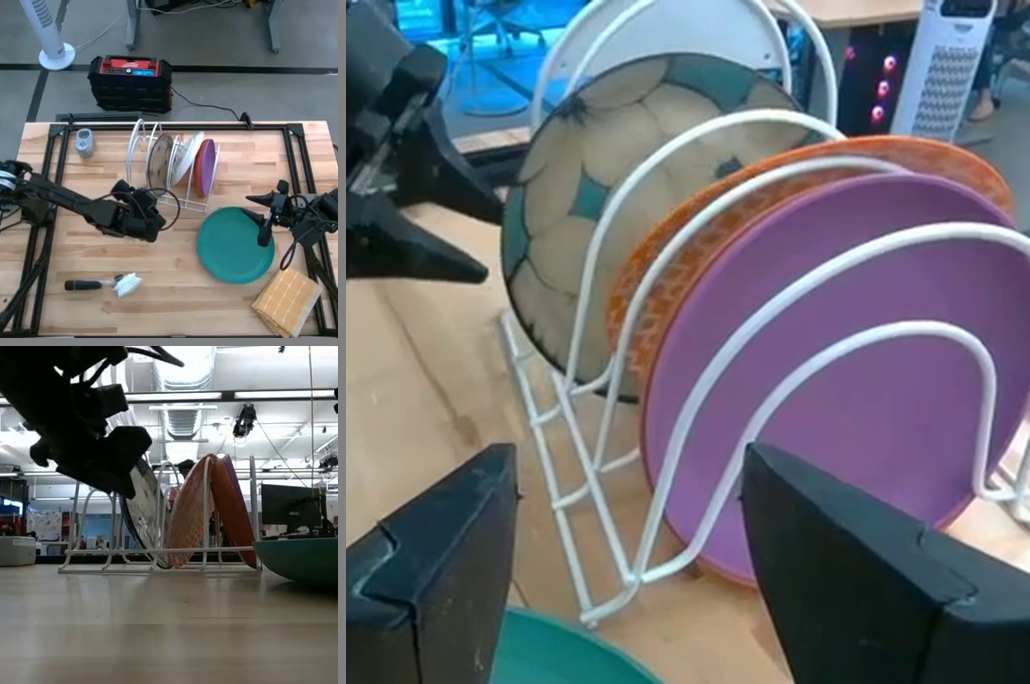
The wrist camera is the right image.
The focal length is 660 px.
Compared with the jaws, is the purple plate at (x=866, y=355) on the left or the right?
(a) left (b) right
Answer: b
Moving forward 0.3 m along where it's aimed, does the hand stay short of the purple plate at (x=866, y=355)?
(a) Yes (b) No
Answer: b
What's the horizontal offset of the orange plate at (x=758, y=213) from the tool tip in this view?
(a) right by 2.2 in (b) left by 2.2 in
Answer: a
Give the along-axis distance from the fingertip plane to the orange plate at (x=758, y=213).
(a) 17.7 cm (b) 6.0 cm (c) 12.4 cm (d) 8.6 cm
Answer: a
